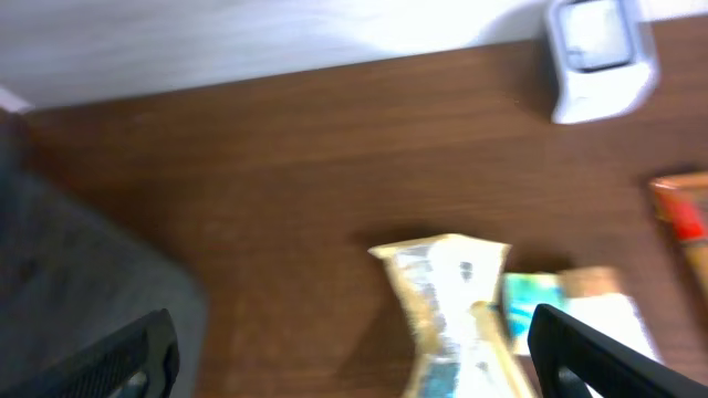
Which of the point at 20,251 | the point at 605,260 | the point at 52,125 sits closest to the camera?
the point at 605,260

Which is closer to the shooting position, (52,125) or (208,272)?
(208,272)

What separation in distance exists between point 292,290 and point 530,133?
343mm

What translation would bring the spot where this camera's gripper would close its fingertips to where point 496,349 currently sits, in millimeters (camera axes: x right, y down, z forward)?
(128, 101, 225)

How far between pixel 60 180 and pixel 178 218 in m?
0.21

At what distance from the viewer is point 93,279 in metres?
0.41

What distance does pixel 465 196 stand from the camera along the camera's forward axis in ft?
1.39

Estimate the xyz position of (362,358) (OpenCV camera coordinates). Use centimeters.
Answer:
(0.7, 16.4, 37.0)

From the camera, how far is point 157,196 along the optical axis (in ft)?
1.57

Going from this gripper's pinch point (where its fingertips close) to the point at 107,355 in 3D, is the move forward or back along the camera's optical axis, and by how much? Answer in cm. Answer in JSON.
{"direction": "back", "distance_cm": 2.5}

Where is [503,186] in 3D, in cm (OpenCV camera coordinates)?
(17.4, -1.6, 42.0)

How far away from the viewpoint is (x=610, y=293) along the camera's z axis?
12.54 inches

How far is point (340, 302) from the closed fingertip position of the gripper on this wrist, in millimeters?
311

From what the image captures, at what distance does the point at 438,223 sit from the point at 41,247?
468 millimetres

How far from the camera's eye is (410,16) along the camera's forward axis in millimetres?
452

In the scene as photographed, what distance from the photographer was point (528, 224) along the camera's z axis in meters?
0.40

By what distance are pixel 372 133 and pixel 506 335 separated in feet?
0.92

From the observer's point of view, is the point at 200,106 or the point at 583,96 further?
the point at 200,106

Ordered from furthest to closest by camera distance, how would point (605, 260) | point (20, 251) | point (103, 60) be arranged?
point (103, 60) > point (20, 251) > point (605, 260)

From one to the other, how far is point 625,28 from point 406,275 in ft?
1.18

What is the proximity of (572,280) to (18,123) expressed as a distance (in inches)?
31.51

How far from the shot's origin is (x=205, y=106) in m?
0.53

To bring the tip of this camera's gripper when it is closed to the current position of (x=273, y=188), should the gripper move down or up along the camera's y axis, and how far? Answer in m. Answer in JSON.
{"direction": "up", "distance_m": 0.048}

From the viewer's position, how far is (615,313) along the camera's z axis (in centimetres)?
31.1

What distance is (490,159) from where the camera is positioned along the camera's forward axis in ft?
1.43

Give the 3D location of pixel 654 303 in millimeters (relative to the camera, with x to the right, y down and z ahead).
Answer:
(298, 103, 353)
